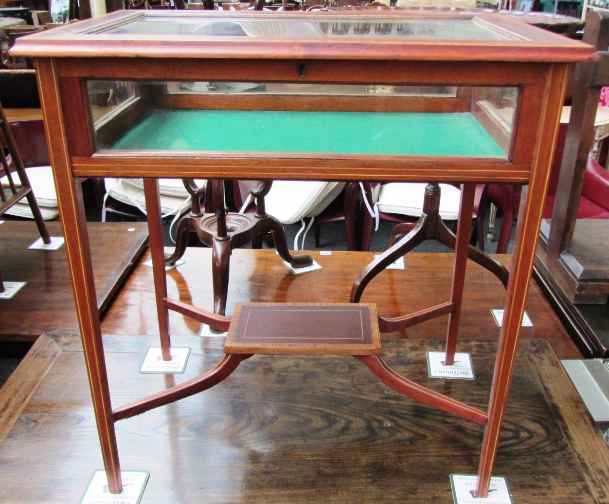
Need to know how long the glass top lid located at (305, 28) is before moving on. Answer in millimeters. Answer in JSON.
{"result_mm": 486}

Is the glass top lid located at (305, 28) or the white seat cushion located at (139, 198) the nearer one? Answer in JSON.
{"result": "glass top lid"}

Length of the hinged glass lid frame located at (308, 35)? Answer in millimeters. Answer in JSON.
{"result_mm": 578}

